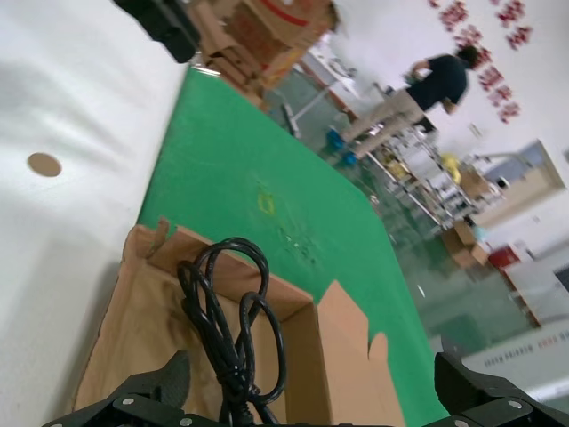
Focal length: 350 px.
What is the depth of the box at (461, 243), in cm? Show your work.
Actual size ≈ 61.1 cm
Endpoints: (450, 228), (476, 263)
Size in the image = √((476 - 450)² + (263 - 228)²) = 44 px
Distance from the camera = focal length × actual size / size in the image = 350 × 61.1 / 44 = 486.0 cm
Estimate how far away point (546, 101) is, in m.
4.859
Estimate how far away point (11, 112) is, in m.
0.311
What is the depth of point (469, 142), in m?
5.233
